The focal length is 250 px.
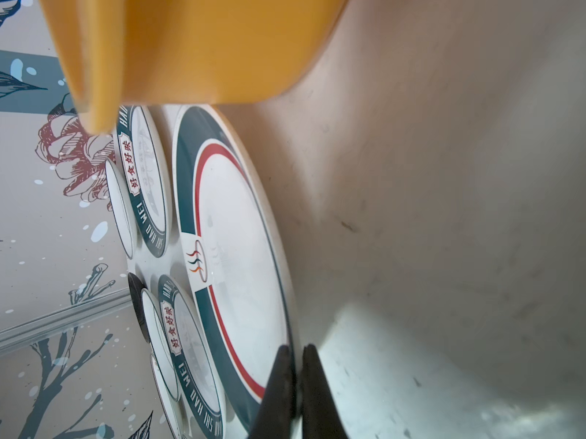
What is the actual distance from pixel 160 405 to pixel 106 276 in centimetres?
35.9

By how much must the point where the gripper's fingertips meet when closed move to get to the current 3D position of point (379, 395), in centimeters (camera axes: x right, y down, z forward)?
(3.6, 2.0, 0.9)

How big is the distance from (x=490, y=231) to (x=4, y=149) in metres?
0.639

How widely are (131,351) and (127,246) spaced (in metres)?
0.371

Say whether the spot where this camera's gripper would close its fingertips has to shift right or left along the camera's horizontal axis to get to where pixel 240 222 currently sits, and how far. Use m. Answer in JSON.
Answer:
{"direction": "left", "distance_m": 0.031}

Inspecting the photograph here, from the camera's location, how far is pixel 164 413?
652 millimetres

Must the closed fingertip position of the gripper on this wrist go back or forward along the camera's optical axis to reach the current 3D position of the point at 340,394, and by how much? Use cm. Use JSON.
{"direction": "forward", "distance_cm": 2.8}

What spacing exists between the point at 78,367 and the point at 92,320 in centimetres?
11.7

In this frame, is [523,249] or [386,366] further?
[386,366]

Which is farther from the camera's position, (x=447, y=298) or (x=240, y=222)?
(x=240, y=222)

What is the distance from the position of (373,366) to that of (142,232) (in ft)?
1.102

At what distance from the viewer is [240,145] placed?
9.4 cm

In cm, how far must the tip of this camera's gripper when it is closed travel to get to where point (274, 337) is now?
4.9

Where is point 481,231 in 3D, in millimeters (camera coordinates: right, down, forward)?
(50, 3, 65)

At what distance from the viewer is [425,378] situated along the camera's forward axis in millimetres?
87

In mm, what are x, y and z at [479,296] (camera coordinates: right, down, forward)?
(53, 20, 69)

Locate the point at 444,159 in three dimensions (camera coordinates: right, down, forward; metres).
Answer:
(0.042, -0.016, 0.067)

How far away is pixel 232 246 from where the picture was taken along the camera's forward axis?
163 mm

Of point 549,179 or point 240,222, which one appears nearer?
point 549,179

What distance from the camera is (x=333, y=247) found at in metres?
0.105

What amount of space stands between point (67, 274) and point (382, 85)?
2.737ft

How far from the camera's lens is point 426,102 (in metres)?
0.067

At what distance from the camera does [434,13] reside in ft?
0.203

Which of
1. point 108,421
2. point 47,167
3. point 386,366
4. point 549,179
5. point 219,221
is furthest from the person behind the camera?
point 108,421

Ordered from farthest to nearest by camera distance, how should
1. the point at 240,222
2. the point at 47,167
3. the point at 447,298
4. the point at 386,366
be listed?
the point at 47,167 → the point at 240,222 → the point at 386,366 → the point at 447,298

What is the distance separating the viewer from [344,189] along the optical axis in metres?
0.094

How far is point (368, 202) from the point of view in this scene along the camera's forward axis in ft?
0.287
